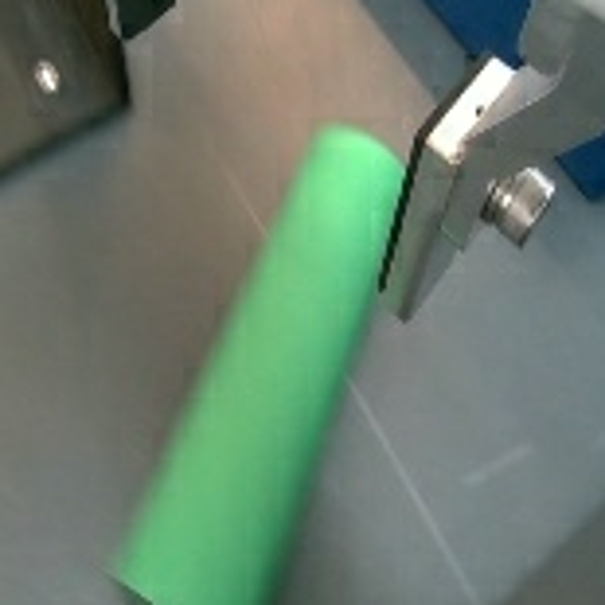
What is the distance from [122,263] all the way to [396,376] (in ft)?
0.37

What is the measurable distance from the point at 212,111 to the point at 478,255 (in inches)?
4.99

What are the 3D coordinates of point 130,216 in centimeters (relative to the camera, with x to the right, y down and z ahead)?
(-7.3, -2.7, 25.2)

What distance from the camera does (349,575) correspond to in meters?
0.20

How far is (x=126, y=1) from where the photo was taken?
0.14 m

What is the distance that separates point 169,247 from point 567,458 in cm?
16.0

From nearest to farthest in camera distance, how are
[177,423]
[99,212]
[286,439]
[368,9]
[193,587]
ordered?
[193,587]
[286,439]
[177,423]
[99,212]
[368,9]

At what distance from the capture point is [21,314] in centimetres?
22.9

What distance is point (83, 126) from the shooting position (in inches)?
10.35

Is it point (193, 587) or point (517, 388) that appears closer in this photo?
point (193, 587)

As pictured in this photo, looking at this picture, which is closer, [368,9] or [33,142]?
[33,142]

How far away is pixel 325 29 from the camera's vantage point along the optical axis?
12.09 inches

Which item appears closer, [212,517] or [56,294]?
[212,517]

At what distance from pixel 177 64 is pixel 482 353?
0.560ft

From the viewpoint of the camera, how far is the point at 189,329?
23.4cm

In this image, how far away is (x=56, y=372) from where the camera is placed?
8.72 inches

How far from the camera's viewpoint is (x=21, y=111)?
0.26 meters

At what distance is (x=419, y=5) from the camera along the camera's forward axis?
320 mm

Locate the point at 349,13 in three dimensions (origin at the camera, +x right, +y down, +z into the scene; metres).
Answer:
(0.024, -0.113, 0.314)

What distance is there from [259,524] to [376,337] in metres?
0.08

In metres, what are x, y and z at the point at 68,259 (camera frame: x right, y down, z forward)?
(-0.096, -0.013, 0.241)

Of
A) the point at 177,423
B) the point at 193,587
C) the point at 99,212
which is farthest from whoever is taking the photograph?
the point at 99,212

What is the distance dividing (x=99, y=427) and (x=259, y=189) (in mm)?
102
